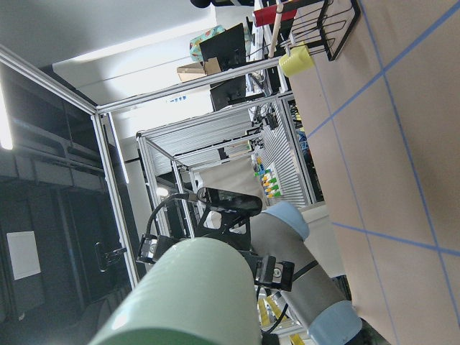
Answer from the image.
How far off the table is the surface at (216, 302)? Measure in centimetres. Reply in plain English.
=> Relative to the table, the height of the surface at (216, 302) is 40.7 cm.
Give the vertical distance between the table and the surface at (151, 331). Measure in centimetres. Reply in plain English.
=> Relative to the table, the height of the surface at (151, 331) is 42.7 cm.
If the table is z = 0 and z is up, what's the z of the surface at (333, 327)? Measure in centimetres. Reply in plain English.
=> Measured up from the table, the surface at (333, 327) is at 30.7 cm.
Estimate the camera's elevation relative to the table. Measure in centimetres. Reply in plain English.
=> The camera is 39.0 cm above the table.
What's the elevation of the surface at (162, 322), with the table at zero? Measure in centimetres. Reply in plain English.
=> Measured up from the table, the surface at (162, 322) is at 42.3 cm.
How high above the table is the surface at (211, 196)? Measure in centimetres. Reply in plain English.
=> Relative to the table, the height of the surface at (211, 196) is 42.1 cm.
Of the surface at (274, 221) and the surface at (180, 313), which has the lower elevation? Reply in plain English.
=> Of the surface at (274, 221) and the surface at (180, 313), the surface at (274, 221) is lower.
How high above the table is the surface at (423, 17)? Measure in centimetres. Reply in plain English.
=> Relative to the table, the height of the surface at (423, 17) is 0.0 cm.
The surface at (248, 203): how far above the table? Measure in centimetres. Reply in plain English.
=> Measured up from the table, the surface at (248, 203) is at 37.6 cm.
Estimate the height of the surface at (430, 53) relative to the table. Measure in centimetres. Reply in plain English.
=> The surface at (430, 53) is 0.0 cm above the table.
